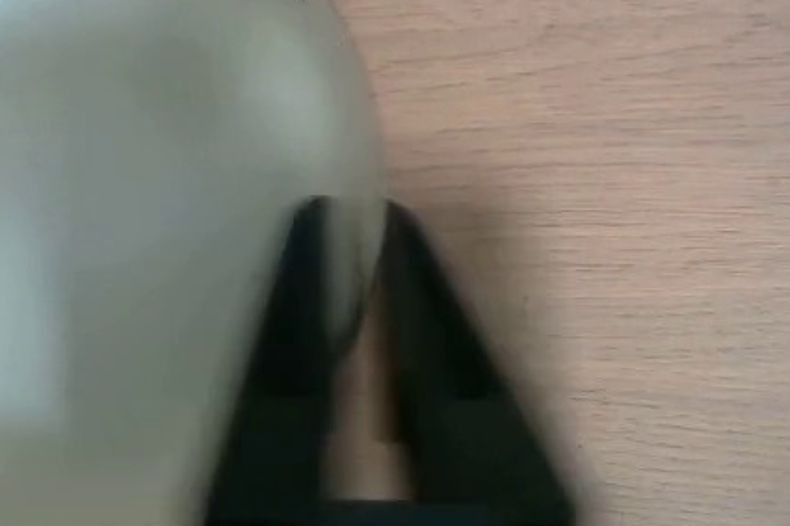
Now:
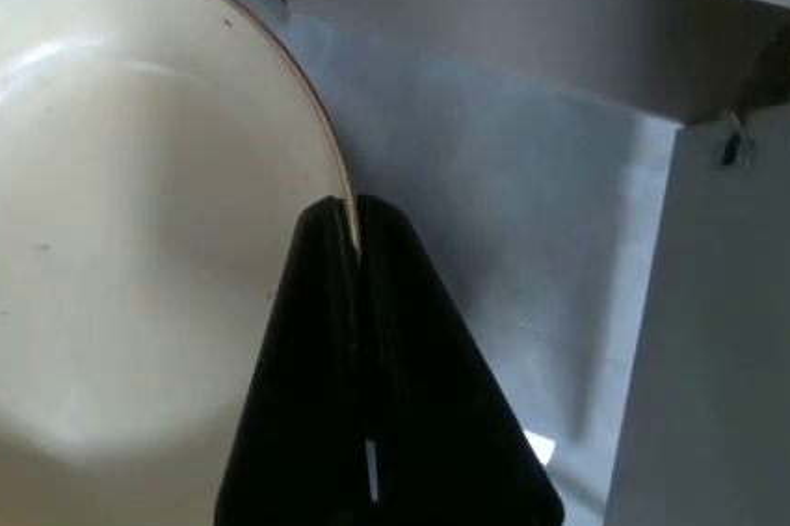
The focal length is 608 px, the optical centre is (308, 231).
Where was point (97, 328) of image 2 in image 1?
out of view
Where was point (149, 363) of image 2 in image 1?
out of view
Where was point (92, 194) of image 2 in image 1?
out of view
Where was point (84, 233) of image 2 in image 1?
out of view
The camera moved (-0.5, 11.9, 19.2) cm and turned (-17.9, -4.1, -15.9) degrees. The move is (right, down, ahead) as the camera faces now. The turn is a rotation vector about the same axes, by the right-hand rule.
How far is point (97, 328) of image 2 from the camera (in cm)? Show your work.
Match in image 1: out of view, so can't triangulate
Depth ≈ 16.9 cm
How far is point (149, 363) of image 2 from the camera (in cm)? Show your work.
Match in image 1: out of view, so can't triangulate
Depth ≈ 16.7 cm
